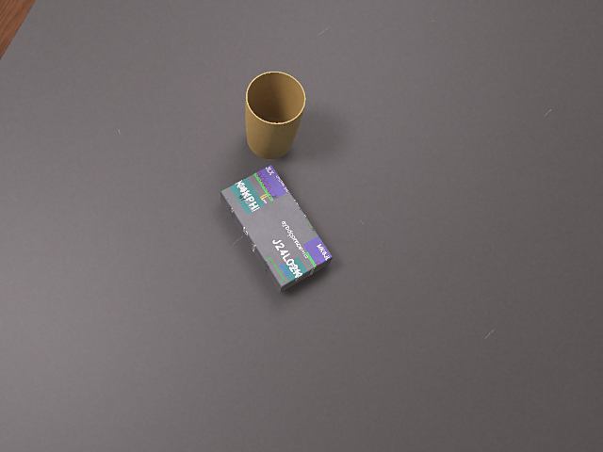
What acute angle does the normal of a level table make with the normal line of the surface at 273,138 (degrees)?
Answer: Approximately 88°
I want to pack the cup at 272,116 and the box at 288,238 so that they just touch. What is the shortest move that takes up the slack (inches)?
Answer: Approximately 0.6 in
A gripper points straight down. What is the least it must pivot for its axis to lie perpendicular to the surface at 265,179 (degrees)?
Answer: Approximately 0°
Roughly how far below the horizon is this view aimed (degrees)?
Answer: Approximately 69°
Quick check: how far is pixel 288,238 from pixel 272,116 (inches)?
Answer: Approximately 5.8 in
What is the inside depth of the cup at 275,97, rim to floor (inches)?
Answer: Approximately 3.3 in
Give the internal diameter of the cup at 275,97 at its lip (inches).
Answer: Approximately 2.2 in
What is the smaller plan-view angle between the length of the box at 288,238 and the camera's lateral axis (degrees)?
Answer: Approximately 57°
